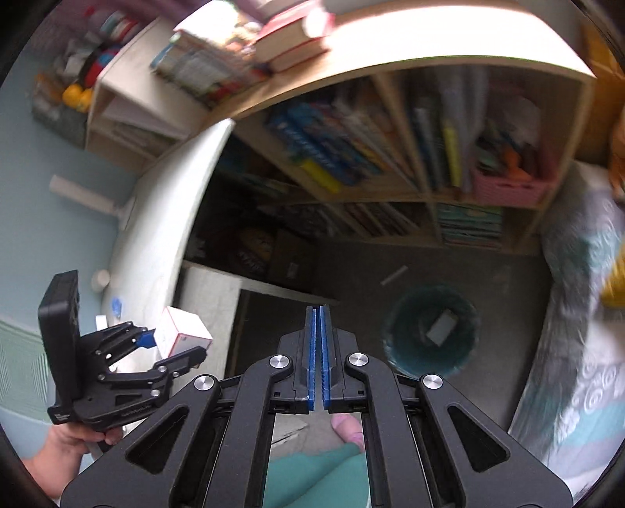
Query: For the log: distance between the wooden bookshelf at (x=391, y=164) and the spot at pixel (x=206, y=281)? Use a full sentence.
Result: The direct distance between the wooden bookshelf at (x=391, y=164) and the spot at pixel (x=206, y=281) works out to 39.2cm.
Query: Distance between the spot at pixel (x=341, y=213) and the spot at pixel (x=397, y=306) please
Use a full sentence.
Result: The segment joining the spot at pixel (x=341, y=213) and the spot at pixel (x=397, y=306) has a length of 32.0cm.
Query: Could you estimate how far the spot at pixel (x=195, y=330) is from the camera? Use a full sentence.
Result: The range from the camera to the spot at pixel (x=195, y=330) is 19.0cm.
